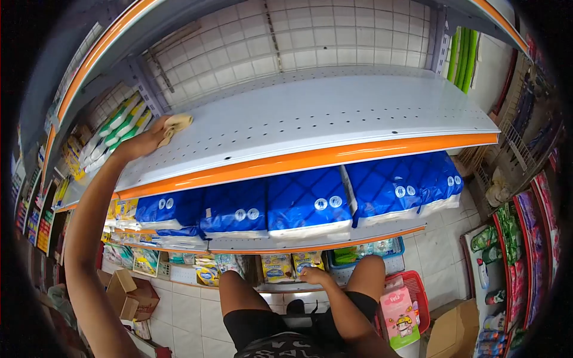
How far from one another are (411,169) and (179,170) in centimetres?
46.6

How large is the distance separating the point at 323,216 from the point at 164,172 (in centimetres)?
30.0

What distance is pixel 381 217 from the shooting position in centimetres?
32.5

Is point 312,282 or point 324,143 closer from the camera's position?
point 324,143

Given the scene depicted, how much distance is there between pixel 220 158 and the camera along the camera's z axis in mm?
248

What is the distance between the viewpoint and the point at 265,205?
0.363m

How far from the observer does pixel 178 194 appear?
312 millimetres

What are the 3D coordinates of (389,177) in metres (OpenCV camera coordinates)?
(0.209, -0.005, 0.345)

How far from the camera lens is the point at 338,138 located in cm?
23.0

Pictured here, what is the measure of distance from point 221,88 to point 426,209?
2.004 feet

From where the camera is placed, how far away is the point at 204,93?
17.75 inches

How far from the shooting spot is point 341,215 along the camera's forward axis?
0.329 meters

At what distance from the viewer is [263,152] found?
0.780 feet

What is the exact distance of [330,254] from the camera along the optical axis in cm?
78.8

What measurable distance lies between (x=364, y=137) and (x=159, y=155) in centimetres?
36.6

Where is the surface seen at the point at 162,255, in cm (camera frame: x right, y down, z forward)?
(-81.5, 48.4, 88.1)

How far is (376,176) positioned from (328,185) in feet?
0.348

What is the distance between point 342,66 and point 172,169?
465 millimetres

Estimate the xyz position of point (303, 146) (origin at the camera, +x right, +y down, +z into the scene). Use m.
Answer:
(0.017, -0.043, 0.232)
